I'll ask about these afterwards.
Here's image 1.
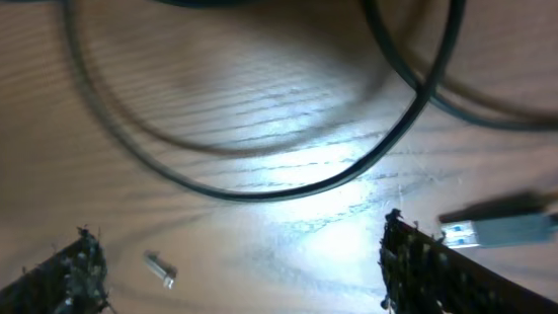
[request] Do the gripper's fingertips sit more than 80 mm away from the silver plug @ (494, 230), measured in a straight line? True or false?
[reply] true
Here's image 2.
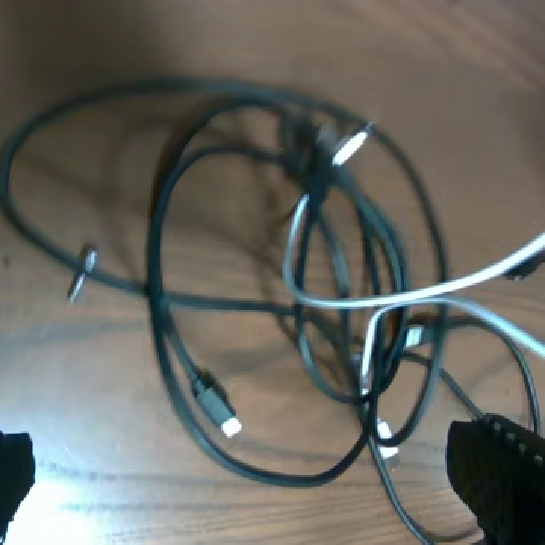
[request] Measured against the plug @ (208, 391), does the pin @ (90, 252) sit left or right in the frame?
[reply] left
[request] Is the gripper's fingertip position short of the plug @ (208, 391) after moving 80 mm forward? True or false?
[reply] true
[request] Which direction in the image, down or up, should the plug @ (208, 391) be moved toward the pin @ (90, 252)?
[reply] up
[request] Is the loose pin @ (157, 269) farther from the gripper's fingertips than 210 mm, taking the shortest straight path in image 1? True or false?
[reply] false
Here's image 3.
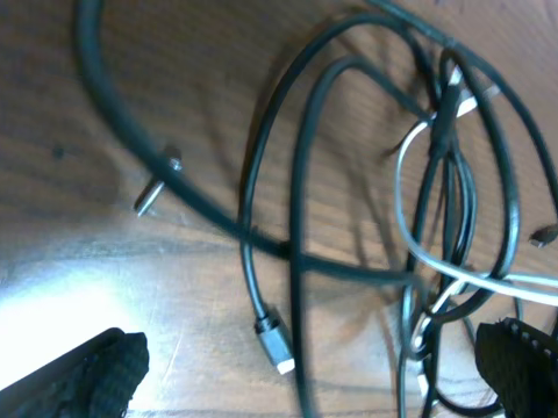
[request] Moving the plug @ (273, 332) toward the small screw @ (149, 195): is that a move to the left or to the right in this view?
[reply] left
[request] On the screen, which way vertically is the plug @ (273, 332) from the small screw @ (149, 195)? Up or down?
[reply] down
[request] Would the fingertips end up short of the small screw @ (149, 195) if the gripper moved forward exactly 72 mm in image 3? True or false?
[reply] false
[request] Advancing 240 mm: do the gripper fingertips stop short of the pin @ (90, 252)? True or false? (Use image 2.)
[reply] false
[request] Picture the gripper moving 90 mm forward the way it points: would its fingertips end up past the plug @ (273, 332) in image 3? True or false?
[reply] true
